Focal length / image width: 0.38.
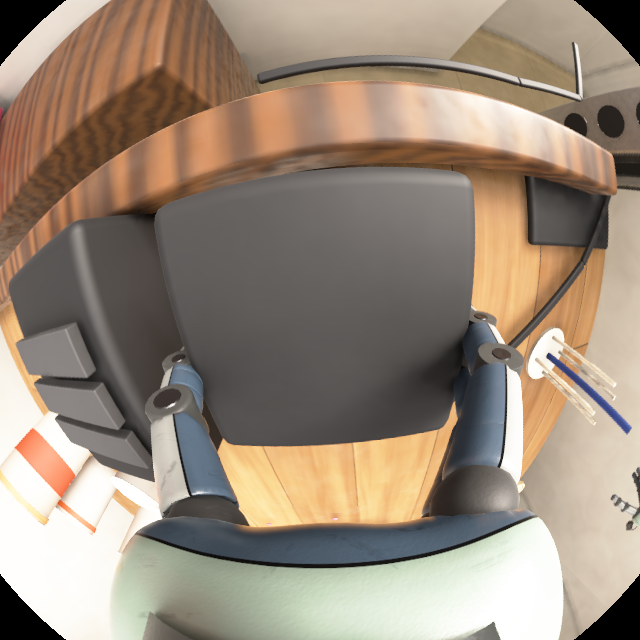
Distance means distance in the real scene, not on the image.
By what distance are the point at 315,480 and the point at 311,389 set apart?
1.154ft

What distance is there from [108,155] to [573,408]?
9.326 feet

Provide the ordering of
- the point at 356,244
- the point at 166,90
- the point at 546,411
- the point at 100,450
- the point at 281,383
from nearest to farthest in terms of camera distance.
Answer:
the point at 356,244, the point at 281,383, the point at 100,450, the point at 166,90, the point at 546,411

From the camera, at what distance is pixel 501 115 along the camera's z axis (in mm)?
110

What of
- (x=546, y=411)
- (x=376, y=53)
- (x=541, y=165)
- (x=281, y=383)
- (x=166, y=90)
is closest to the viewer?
(x=281, y=383)

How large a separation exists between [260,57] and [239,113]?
85.7cm

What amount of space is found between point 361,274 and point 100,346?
0.181 meters

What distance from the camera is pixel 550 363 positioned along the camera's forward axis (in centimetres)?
25.8

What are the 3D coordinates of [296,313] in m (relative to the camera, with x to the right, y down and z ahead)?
(-0.009, -0.002, 0.089)

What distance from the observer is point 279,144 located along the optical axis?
13.3cm

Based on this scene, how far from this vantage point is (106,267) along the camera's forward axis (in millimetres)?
129

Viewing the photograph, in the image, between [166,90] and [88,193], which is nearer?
[88,193]

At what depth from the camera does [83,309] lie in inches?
4.55

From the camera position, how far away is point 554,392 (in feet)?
0.959

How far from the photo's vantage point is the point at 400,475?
13.92 inches

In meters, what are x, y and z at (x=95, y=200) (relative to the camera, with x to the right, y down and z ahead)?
(-0.206, -0.110, 0.139)

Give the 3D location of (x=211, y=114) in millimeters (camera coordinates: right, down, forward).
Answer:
(-78, -148, 121)

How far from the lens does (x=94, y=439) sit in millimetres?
148

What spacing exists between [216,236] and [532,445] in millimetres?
656

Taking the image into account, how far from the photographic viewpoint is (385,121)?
125 mm

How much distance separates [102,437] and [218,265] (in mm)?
214

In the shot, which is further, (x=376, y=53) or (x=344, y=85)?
(x=376, y=53)
